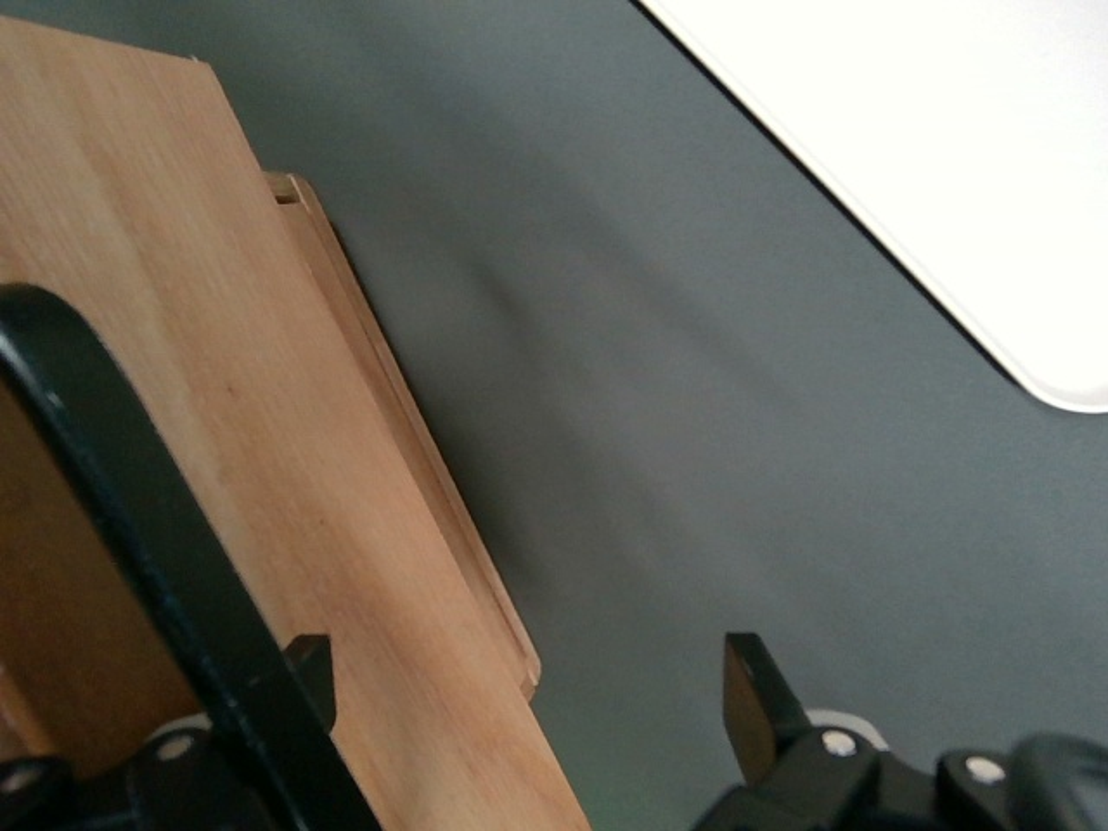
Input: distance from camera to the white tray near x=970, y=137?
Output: about 27.7cm
